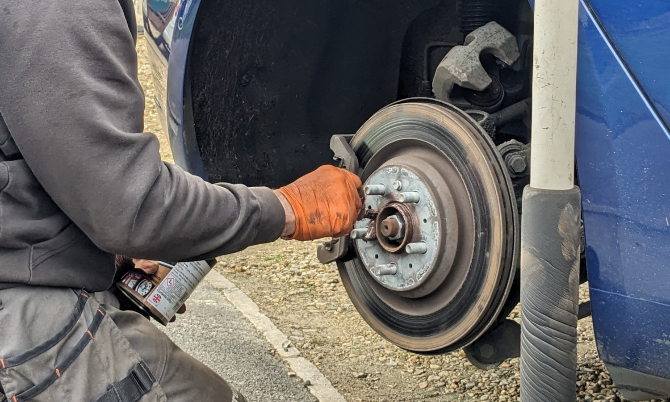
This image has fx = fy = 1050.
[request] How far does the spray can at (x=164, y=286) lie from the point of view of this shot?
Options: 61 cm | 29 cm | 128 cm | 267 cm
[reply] 128 cm
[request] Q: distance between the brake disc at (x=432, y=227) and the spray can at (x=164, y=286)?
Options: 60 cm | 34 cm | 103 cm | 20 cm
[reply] 34 cm
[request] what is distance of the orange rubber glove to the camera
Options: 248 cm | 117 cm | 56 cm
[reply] 117 cm
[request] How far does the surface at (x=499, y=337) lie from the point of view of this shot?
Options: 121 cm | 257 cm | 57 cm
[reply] 121 cm
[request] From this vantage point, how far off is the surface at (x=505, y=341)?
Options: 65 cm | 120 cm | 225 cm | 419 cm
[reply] 120 cm
